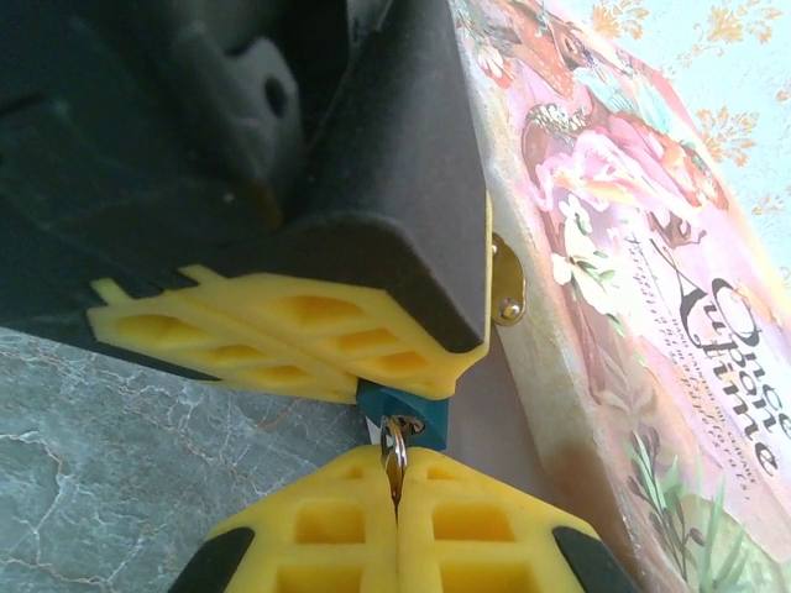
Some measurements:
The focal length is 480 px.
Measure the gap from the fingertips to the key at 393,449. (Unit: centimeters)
0.8 cm
